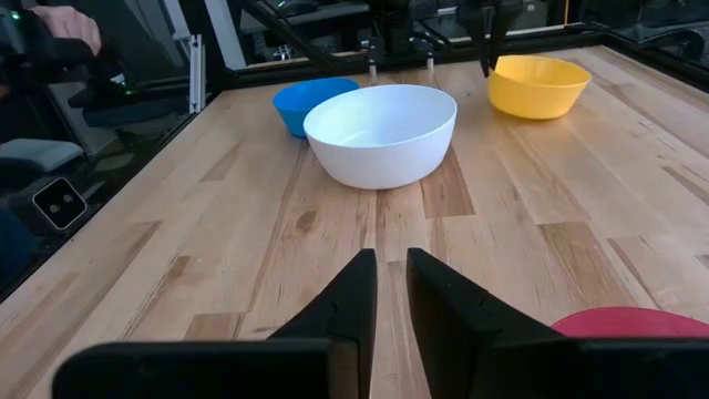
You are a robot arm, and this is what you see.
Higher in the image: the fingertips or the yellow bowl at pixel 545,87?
The yellow bowl at pixel 545,87

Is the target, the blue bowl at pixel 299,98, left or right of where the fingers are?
left

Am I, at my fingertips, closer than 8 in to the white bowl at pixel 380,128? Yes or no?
No

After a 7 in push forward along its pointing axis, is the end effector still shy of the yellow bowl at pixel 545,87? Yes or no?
Yes

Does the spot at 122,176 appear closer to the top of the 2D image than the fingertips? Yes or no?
Yes

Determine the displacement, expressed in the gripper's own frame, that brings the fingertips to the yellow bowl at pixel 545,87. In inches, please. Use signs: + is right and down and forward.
+7.7, -1.4, +12.5

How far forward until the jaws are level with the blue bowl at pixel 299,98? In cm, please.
42.4

